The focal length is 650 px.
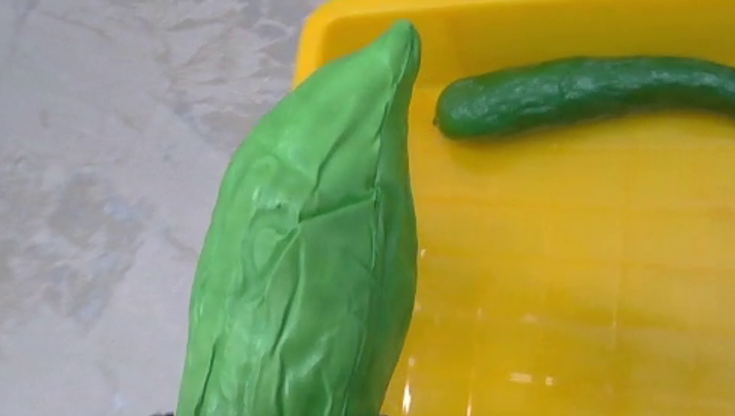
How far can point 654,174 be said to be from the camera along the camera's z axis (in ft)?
0.943

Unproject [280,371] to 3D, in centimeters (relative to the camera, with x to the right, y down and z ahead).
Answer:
(-1.6, 2.9, 11.5)

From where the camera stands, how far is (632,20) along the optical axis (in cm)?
26.4

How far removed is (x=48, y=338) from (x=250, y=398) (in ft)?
0.958

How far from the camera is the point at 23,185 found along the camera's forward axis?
393mm

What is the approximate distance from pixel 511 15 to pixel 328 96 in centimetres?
16.6

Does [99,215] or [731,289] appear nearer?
[731,289]

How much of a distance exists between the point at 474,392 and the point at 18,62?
0.366 meters

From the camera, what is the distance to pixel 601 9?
0.262 m

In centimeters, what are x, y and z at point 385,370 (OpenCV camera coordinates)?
(0.3, 3.2, 12.8)

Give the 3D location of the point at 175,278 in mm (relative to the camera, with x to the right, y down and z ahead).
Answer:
(-104, 38, 341)

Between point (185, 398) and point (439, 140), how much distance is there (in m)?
0.219

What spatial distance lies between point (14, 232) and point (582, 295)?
32.7 centimetres

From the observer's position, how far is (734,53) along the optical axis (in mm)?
275

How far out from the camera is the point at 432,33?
11.29 inches

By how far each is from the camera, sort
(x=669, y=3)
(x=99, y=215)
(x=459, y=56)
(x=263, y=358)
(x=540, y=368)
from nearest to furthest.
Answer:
(x=263, y=358), (x=669, y=3), (x=540, y=368), (x=459, y=56), (x=99, y=215)

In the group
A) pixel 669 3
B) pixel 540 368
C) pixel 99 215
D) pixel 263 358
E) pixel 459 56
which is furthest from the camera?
pixel 99 215

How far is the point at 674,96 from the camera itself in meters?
0.276

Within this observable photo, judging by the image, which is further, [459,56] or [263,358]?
[459,56]

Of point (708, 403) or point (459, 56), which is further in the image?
point (459, 56)

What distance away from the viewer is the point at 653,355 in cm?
26.7

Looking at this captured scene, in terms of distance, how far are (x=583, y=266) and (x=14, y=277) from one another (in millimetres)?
319

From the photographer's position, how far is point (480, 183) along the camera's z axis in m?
0.307
